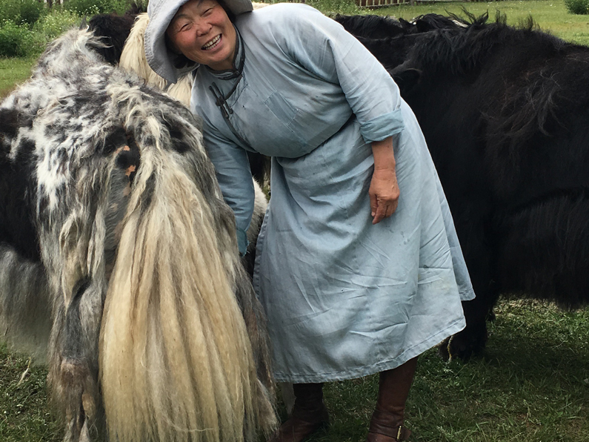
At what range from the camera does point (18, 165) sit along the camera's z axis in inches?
86.0

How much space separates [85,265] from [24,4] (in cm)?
1449

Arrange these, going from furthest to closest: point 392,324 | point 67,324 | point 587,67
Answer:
point 587,67 → point 392,324 → point 67,324

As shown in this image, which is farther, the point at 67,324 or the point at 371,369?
the point at 371,369

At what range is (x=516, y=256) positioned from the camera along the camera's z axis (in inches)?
114

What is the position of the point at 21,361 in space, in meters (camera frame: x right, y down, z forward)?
(-1.30, 0.67, 3.26)

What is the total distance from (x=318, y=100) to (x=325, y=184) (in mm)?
275

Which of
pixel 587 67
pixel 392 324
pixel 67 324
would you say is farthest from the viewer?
pixel 587 67

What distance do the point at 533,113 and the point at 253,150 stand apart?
1.13m

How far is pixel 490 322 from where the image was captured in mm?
3840

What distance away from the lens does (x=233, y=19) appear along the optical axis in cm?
218

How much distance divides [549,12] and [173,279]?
21.0 meters

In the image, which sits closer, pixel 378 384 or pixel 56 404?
pixel 56 404

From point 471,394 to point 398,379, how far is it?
2.59 ft

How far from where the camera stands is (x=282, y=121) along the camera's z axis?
215cm

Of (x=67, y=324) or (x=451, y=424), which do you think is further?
(x=451, y=424)

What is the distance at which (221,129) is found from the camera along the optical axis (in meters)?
2.25

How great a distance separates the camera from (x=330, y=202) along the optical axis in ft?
7.45

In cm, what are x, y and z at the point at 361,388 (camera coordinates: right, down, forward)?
(28, 72, 305)

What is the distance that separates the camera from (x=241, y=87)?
2160 mm

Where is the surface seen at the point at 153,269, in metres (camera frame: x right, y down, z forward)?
(-0.35, 0.12, 1.73)

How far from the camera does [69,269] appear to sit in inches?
74.6

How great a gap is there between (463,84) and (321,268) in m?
1.25
